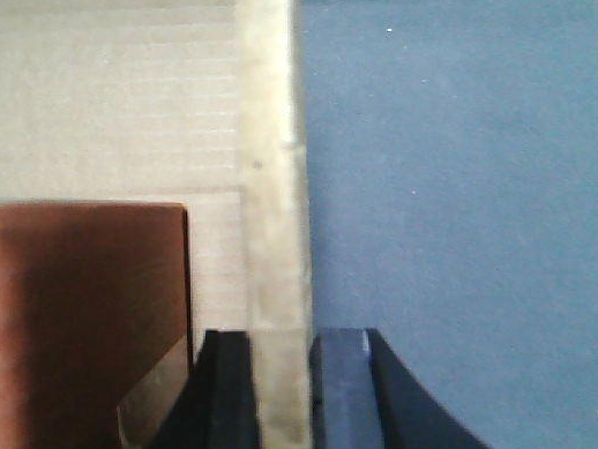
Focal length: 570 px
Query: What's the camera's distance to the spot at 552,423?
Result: About 48.8 centimeters.
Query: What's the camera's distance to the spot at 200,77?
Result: About 27.3 centimeters.
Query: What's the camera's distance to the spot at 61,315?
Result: About 12.5 centimeters.
